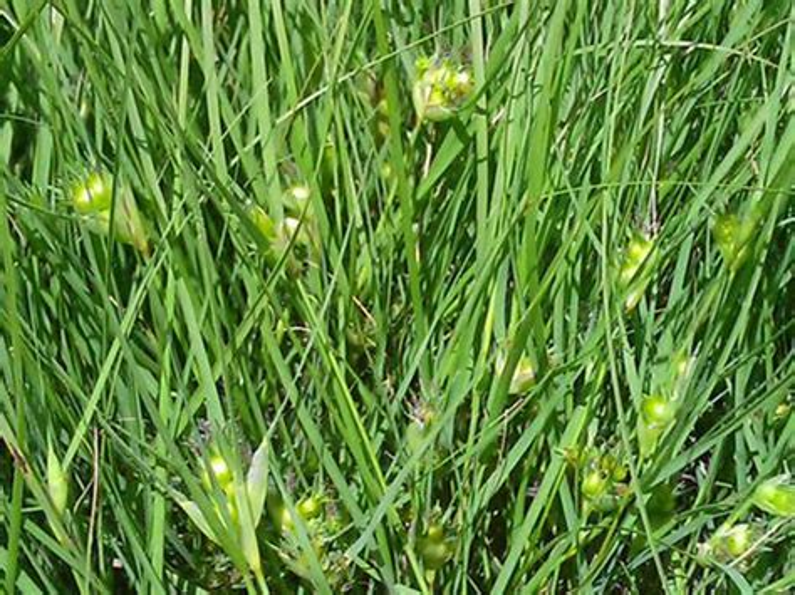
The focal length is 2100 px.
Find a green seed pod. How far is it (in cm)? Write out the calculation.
Location: (101, 212)
Opposite edges: (81, 183), (148, 247)
Size in pixels = √((148 − 81)² + (247 − 183)²) = 93 px
Physical size ≈ 1.5 cm
Depth = focal length × physical size / size in pixels = 2100 × 1.5 / 93 = 33.9 cm
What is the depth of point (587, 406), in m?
0.355
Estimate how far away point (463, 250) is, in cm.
37.9
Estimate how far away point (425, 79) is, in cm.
35.5
